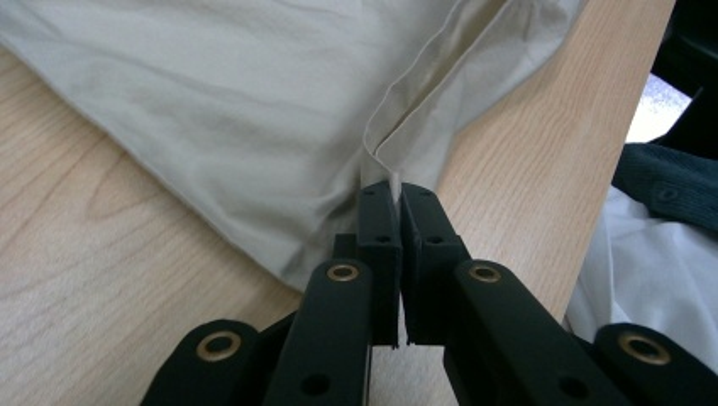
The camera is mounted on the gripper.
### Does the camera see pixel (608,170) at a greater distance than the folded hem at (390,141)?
Yes

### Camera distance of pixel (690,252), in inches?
The camera is 10.2 inches from pixel (690,252).

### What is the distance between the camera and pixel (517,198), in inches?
Depth: 5.4 inches.

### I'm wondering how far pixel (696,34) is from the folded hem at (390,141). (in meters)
roughly 0.371 meters

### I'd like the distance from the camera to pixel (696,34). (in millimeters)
Close to 320 millimeters.

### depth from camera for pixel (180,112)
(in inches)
Somewhere near 4.6 inches.

